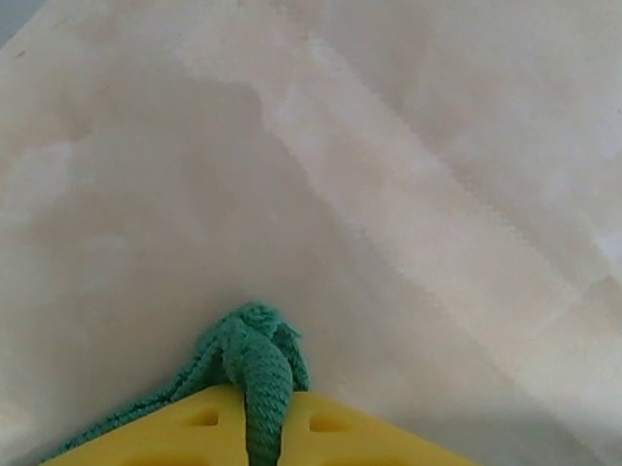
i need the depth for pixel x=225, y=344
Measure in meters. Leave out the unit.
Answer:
0.09
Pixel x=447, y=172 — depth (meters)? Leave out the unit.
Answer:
0.10
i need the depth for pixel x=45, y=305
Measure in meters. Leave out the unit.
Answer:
0.09
